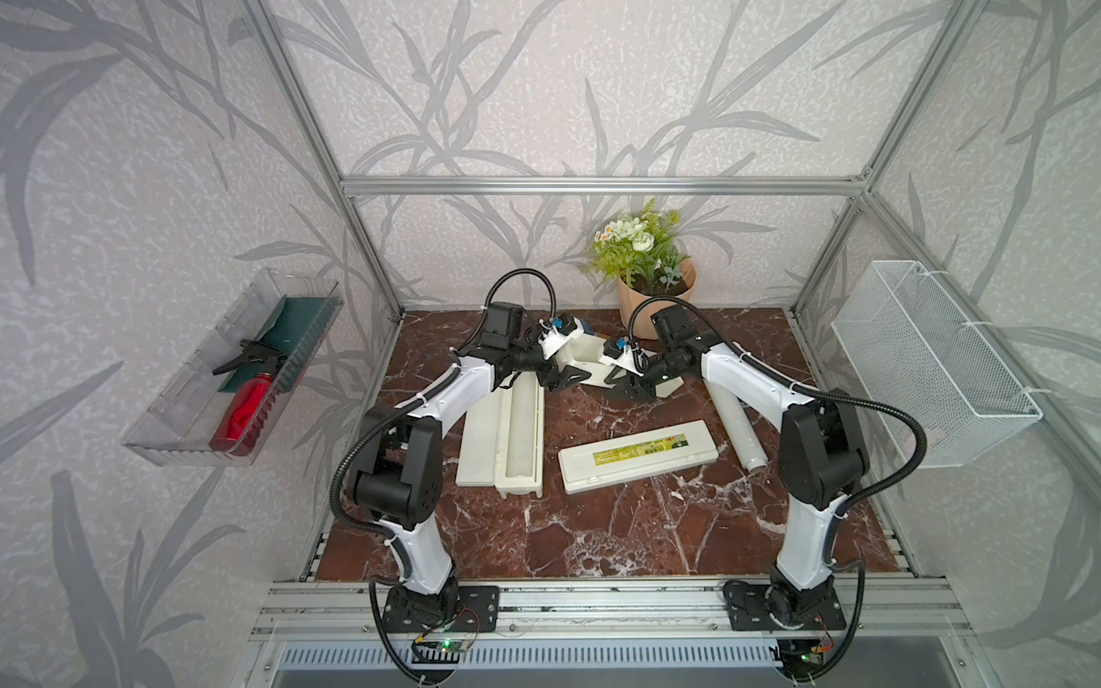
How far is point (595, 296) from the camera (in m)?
1.249
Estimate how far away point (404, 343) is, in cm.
115.7
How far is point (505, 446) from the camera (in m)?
0.876
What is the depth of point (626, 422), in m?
0.997
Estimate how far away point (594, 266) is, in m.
1.062
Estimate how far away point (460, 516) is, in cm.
86.1
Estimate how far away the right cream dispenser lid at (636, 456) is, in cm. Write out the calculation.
Endpoints: (560, 474), (712, 438)
Actual size ≈ 34.4 cm
Size in pixels = √((712 - 560)² + (474 - 438)²) = 156 px
Focal length ≈ 420 px
Distance from the camera = focal length × actual size / size in pixels = 420 × 34.4 / 156 = 92.6 cm
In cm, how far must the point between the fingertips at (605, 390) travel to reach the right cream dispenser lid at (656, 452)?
18.2
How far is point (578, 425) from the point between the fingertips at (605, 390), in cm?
16.0
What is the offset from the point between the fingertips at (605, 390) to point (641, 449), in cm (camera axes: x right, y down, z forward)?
8.2, 13.3, 3.6
